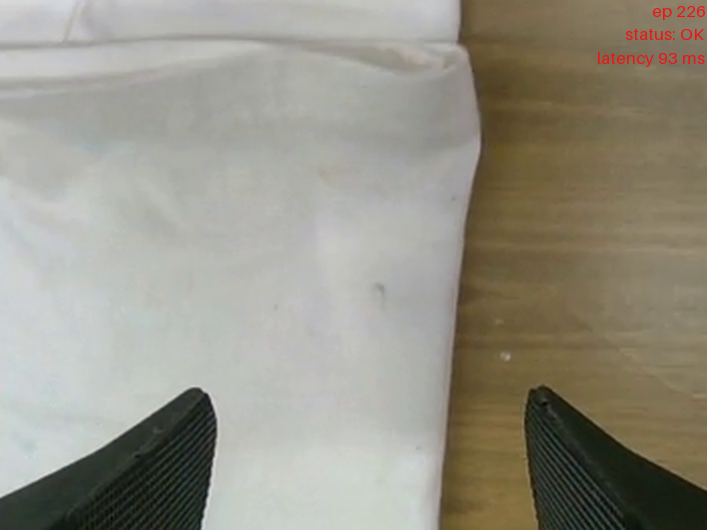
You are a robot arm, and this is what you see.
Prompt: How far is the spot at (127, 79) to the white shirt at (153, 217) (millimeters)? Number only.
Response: 37

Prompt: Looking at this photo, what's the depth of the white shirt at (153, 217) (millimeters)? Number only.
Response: 214

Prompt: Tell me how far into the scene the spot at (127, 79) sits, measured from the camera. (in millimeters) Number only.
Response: 197

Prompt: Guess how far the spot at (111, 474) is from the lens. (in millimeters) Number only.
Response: 103

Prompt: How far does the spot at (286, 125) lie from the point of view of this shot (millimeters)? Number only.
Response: 203

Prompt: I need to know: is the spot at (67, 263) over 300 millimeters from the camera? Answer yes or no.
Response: No

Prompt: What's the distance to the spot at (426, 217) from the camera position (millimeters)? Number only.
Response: 205

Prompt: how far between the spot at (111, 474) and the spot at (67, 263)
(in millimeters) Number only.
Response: 129

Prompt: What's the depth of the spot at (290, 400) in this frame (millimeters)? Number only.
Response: 223

